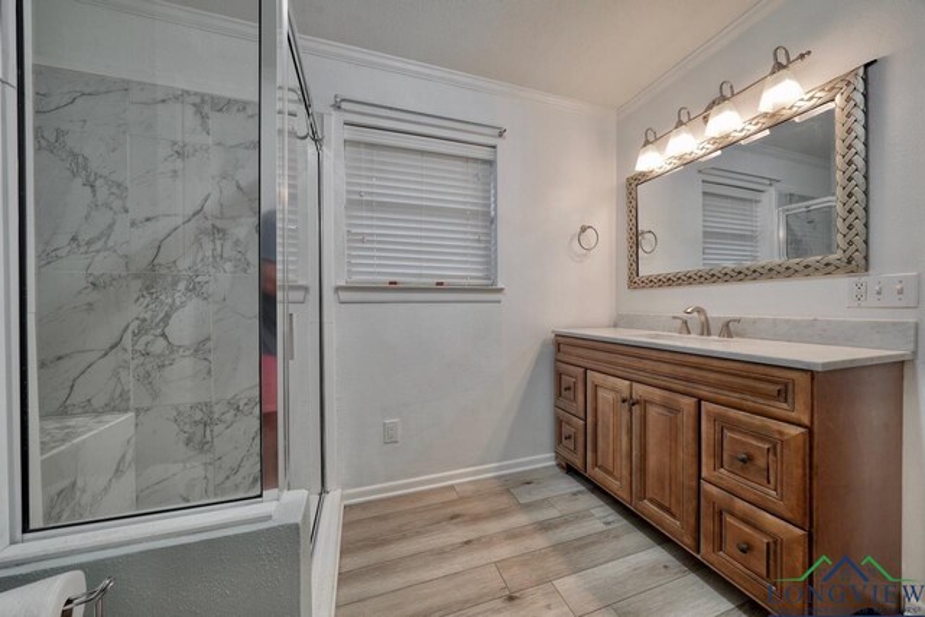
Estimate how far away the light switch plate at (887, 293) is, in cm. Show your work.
Endpoints: (847, 290), (919, 290)
Real span ≈ 23.7 cm
Span in pixels = 919 - 847 = 72 px
Focal length ≈ 360 px
Depth = focal length · real span / span in pixels = 360 · 23.7 / 72 = 118.5 cm
